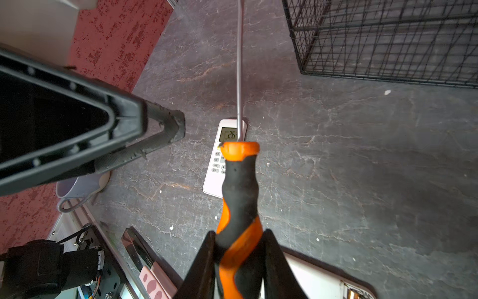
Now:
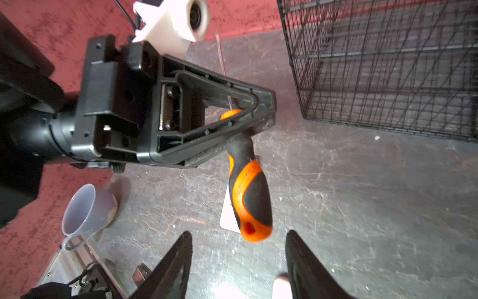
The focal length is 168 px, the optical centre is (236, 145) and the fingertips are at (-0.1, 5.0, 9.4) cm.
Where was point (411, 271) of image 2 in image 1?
[408, 244]
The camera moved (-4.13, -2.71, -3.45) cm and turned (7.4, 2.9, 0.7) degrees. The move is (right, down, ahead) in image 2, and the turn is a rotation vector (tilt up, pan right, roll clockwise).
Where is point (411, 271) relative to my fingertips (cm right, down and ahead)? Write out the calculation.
In image 1: (408, 244)
Lens distortion: small
With the camera's turn undone = (408, 244) rotated by (-7.4, -2.9, -0.7) degrees = (407, 267)
Disparity in x = 407 − 411 = -4 px, too small to triangulate
Depth by eye ≈ 20.3 cm
Right of the camera ≈ 21.2 cm
Down from the camera ≈ 14.4 cm
From the fingertips = (right, down, depth) − fingertips = (21.2, 14.4, 20.3) − (-0.1, 5.0, 9.4) = (21.3, 9.4, 10.9) cm
Would closing now pinch that exact spot? no
